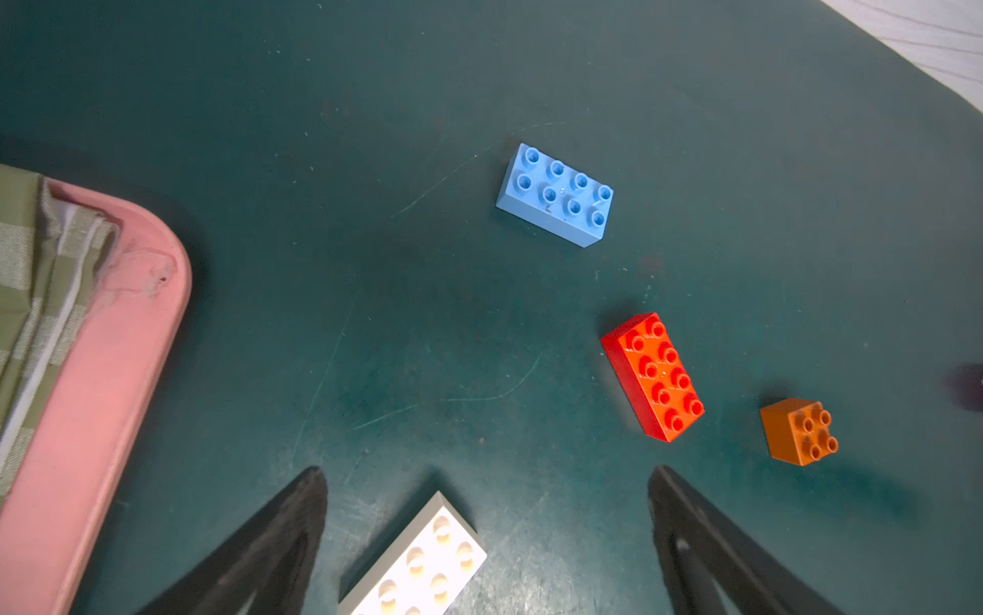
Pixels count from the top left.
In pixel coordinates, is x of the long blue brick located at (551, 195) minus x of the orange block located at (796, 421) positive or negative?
negative
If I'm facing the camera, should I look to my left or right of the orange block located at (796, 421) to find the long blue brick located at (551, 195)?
right
